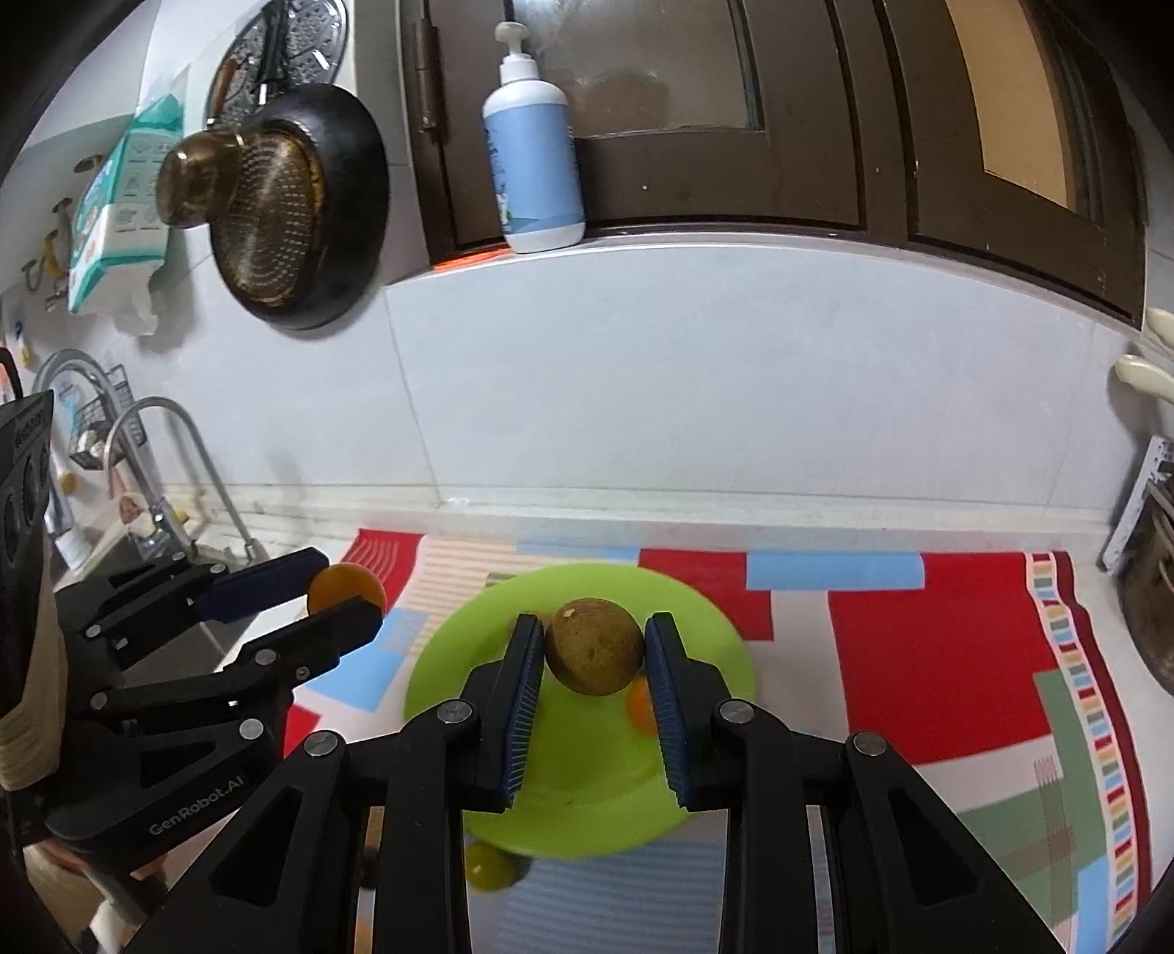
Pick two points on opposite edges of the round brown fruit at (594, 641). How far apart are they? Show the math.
True size ~ 2.6 cm
Endpoints: (594, 597), (594, 696)
Size in pixels = 696 - 597 = 99 px
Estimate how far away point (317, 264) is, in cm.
25.0
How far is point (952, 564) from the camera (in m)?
0.288
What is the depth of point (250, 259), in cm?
24.7
